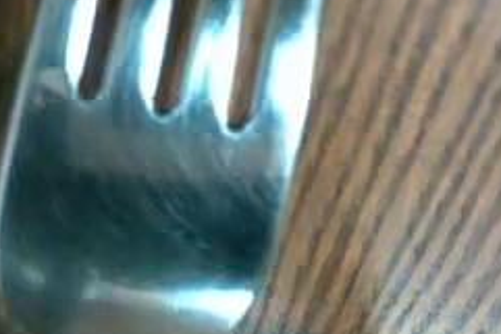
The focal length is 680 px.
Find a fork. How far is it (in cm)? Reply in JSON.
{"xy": [144, 189], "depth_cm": 7.6}
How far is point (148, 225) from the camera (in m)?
0.078
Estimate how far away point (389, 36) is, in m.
0.072
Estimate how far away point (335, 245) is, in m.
0.085
